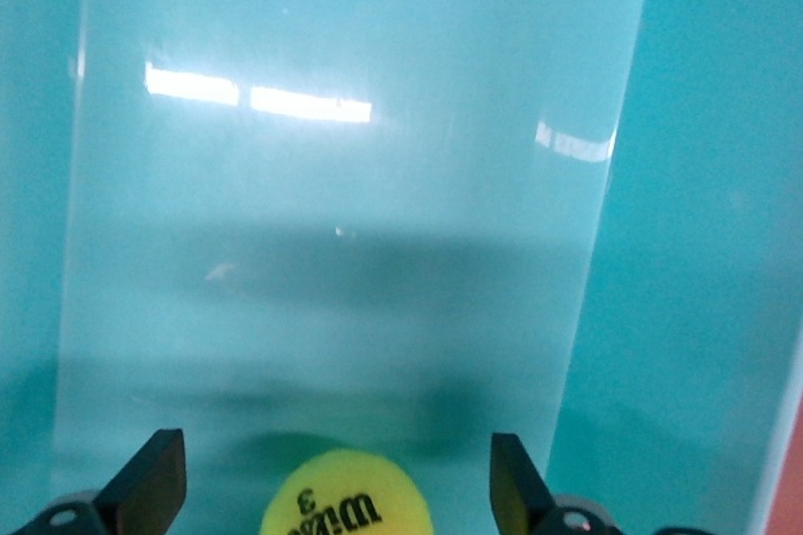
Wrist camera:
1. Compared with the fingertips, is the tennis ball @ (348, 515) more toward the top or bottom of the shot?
Bottom.
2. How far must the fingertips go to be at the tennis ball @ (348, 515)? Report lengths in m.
Roughly 0.02 m.
